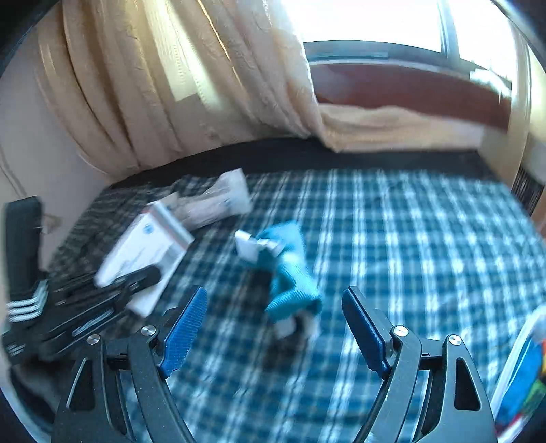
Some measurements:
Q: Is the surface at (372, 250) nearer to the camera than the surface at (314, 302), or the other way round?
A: The surface at (314, 302)
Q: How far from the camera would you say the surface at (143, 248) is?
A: 17.3 cm
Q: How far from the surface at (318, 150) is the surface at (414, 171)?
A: 17.8 cm
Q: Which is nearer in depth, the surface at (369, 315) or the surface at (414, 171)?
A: The surface at (369, 315)
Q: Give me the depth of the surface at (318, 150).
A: 36.5 cm
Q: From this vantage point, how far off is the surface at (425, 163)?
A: 28.5 cm
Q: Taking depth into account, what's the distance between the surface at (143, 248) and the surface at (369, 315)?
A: 19.1 cm
